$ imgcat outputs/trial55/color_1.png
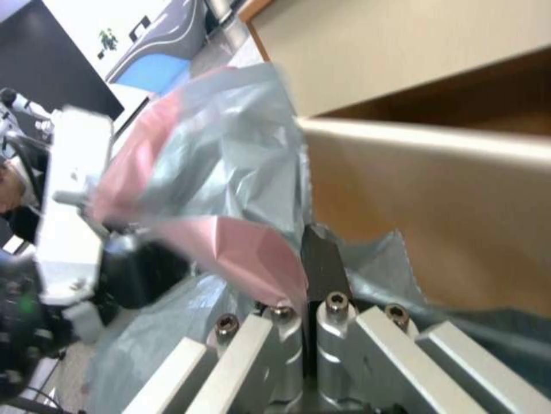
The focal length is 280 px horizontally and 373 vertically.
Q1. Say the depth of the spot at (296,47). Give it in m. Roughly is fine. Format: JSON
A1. {"estimate_m": 0.4}

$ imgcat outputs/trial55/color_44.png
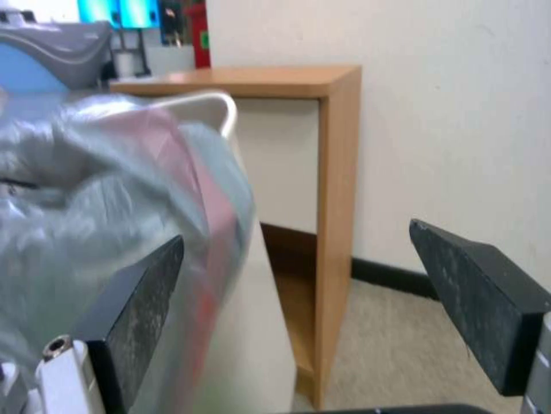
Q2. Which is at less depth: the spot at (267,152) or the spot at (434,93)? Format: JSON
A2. {"estimate": "spot at (267,152)"}

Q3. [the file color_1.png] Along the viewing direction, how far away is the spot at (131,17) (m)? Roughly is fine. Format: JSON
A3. {"estimate_m": 4.7}

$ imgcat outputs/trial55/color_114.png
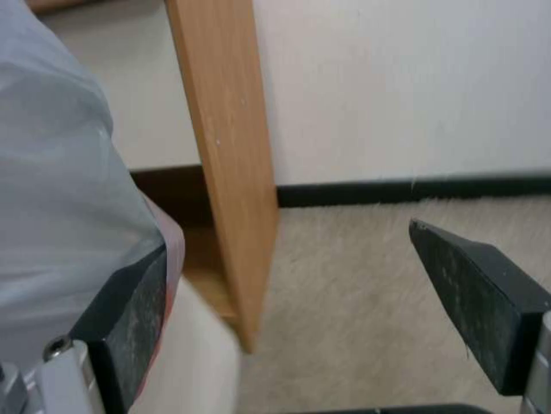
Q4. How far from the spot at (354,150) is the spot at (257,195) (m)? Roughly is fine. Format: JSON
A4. {"estimate_m": 0.3}

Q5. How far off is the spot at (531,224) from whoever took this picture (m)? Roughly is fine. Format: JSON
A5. {"estimate_m": 0.6}

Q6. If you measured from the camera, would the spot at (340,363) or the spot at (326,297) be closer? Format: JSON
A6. {"estimate": "spot at (340,363)"}

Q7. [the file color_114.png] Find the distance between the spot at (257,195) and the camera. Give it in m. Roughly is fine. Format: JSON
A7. {"estimate_m": 0.6}

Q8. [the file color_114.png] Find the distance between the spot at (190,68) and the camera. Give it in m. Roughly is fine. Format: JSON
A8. {"estimate_m": 0.3}

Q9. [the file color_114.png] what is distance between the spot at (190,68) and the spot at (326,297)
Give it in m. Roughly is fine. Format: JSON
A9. {"estimate_m": 0.4}

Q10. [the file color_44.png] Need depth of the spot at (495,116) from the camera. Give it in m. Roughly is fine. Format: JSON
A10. {"estimate_m": 0.6}

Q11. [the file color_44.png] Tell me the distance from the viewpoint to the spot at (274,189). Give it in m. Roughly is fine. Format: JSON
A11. {"estimate_m": 0.5}

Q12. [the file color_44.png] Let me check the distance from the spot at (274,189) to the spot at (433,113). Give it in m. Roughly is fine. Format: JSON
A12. {"estimate_m": 0.4}

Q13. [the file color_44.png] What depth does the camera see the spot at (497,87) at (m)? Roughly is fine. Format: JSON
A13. {"estimate_m": 0.6}

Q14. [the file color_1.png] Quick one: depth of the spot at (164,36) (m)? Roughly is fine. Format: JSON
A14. {"estimate_m": 4.7}

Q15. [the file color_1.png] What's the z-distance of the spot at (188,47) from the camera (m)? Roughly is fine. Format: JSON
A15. {"estimate_m": 4.9}

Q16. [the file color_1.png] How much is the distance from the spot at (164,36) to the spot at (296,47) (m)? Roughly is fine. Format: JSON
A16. {"estimate_m": 5.1}

